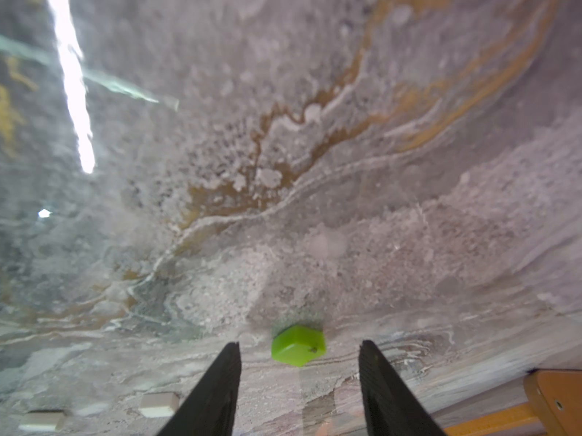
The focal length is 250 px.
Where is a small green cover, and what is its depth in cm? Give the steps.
Pixel: (299, 342)
Endpoints: (273, 338), (324, 353)
Apparent size = sqrt((324 - 273)^2 + (353 - 338)^2) = 53 px
Real size ≈ 2.3 cm
Depth = focal length * real size / apparent size = 250 * 2.3 / 53 = 10.8 cm
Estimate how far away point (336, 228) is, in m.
0.069
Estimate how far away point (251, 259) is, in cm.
7.5
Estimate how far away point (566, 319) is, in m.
0.125
